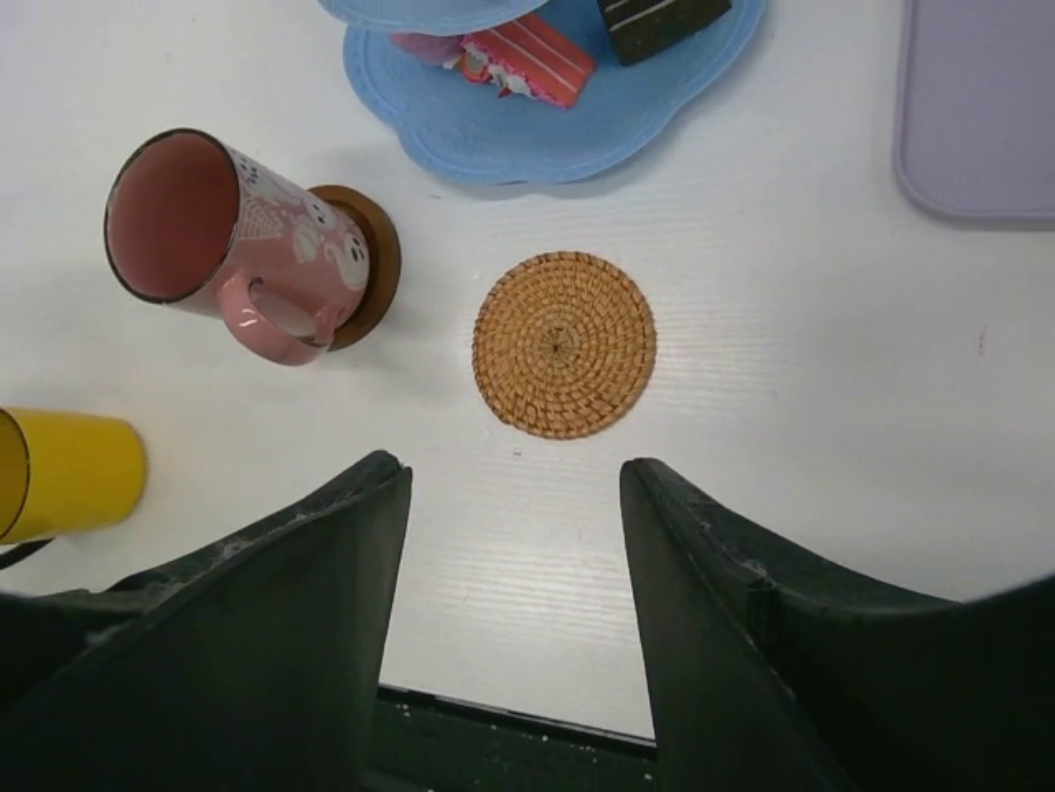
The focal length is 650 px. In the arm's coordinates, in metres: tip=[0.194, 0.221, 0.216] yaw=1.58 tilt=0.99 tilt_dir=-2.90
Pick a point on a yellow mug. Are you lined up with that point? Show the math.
Yellow mug: pixel (71, 466)
Where the gripper would land if lowered straight down: (647, 458)
Gap right in the image: about -0.356 m
Gap up in the image: about -0.009 m
Image right, in the arm's axes = (cos(yaw), sin(yaw)) = (cos(1.58), sin(1.58)) = (-0.009, 1.000)
Image up, in the arm's axes = (-sin(yaw), cos(yaw)) = (-1.000, -0.009)
Move = gap right * image right + gap up * image up = -0.356 * (-0.009, 1.000) + (-0.009) * (-1.000, -0.009) = (0.012, -0.356) m
New position = tip + move = (0.194, 0.221) + (0.012, -0.356) = (0.206, -0.135) m
Distance to move = sqrt(0.012^2 + (-0.356)^2) = 0.356 m
Lined up (within 0.02 m)? 0.356 >= 0.02, so no
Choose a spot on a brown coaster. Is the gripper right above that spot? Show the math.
Brown coaster: pixel (566, 330)
Where the gripper would land if lowered straight down: (647, 458)
Gap right in the image: about -0.045 m
Gap up in the image: about 0.071 m
Image right, in the arm's axes = (cos(yaw), sin(yaw)) = (cos(1.58), sin(1.58)) = (-0.009, 1.000)
Image up, in the arm's axes = (-sin(yaw), cos(yaw)) = (-1.000, -0.009)
Move = gap right * image right + gap up * image up = -0.045 * (-0.009, 1.000) + 0.071 * (-1.000, -0.009) = (-0.071, -0.046) m
New position = tip + move = (0.194, 0.221) + (-0.071, -0.046) = (0.123, 0.175) m
Distance to move = sqrt((-0.071)^2 + (-0.046)^2) = 0.085 m
Lined up (within 0.02 m)? 0.085 >= 0.02, so no
